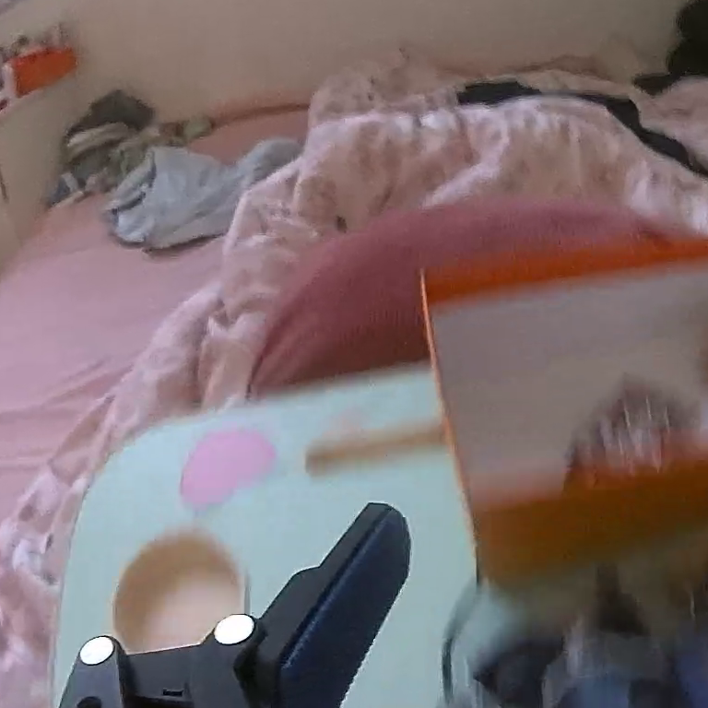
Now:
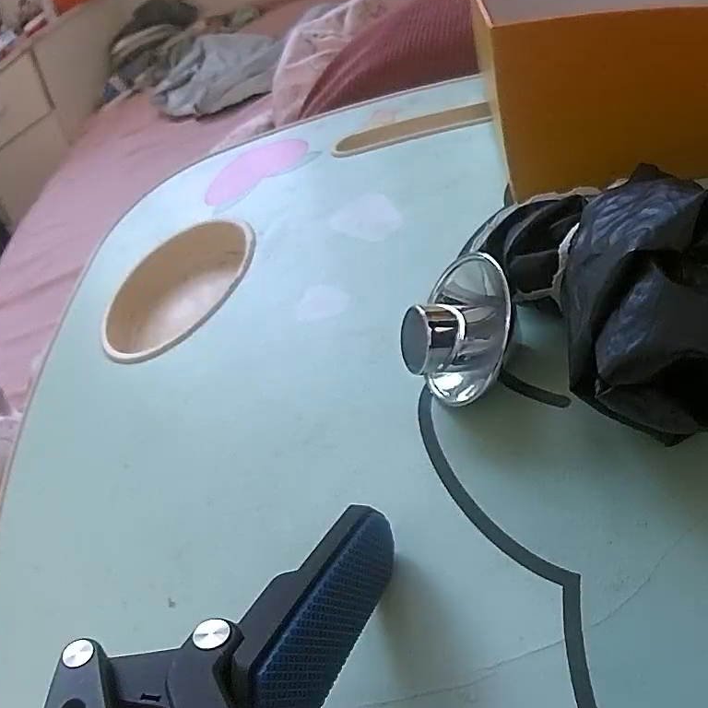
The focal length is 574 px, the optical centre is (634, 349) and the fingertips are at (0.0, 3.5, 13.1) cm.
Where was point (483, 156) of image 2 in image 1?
[446, 494]
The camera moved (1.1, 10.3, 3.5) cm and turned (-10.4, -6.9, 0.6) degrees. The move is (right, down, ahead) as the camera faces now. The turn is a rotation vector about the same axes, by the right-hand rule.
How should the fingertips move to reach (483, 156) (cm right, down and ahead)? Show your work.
In image 1: (446, 494)
Lens distortion: too large to triangulate
Depth ≈ 21.5 cm
Right of the camera ≈ -6.0 cm
Down from the camera ≈ -7.7 cm
Offset = (right, down, depth) - fingertips = (-6.0, -7.7, 21.5) - (0.0, 3.5, 13.1) = (-6.0, -11.2, 8.4) cm
Is that point where the fingertips would close? no
